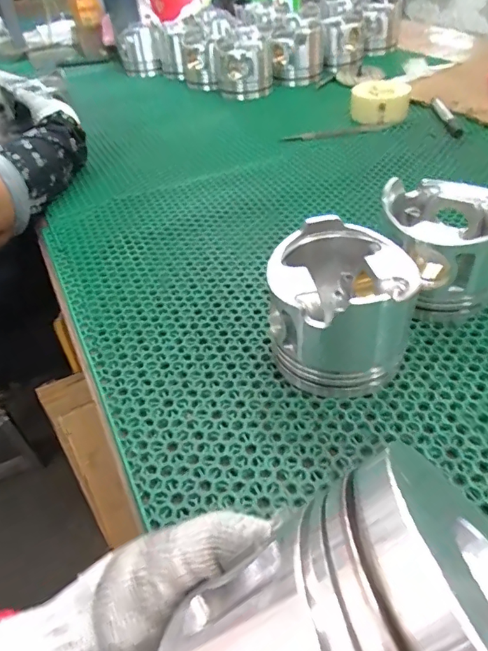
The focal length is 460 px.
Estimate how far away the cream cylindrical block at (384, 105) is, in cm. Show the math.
Edges: (350, 102), (409, 102)
True span ≈ 10.4 cm
Span in pixels = 409 - 350 = 59 px
Distance = focal length * true span / span in pixels = 460 * 10.4 / 59 = 81.1 cm
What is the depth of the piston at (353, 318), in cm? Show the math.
Edges: (334, 214), (334, 398)
True span ≈ 14.9 cm
Span in pixels = 398 - 214 = 184 px
Distance = focal length * true span / span in pixels = 460 * 14.9 / 184 = 37.2 cm
